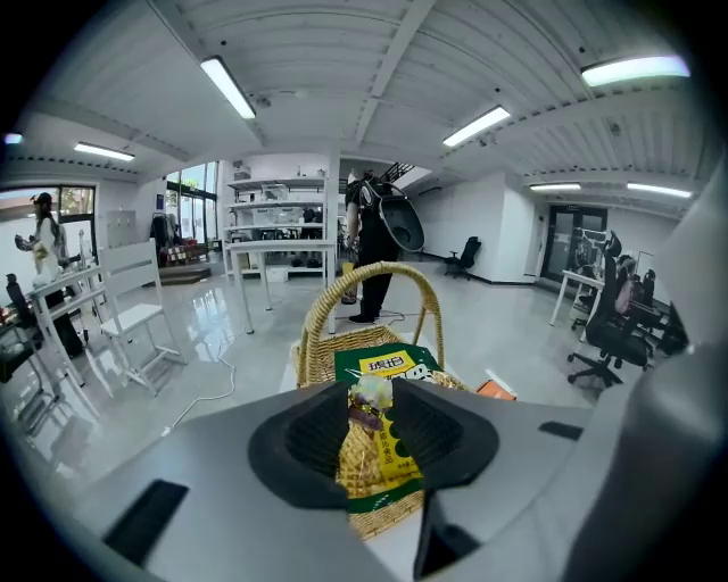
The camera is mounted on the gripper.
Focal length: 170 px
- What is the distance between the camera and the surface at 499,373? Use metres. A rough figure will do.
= 1.01
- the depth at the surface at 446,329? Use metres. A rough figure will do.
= 1.65
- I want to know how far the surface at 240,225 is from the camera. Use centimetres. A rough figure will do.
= 277
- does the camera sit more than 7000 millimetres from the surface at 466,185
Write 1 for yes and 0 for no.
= 0
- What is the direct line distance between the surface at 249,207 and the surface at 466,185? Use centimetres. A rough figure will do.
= 514
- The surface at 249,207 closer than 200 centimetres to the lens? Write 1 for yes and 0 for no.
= 0
